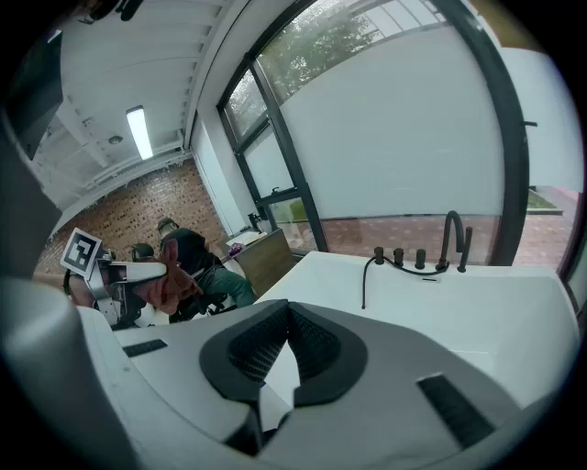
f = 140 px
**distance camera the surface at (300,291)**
0.886 m.

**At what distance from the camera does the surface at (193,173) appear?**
2.495 m.

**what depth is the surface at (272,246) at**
1.174 m.

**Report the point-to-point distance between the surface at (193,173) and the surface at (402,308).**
3.665 m.

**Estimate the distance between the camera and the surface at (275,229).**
1.209 m.

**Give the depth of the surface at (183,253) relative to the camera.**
1.041 m.

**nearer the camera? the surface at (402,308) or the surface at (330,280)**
The surface at (402,308).

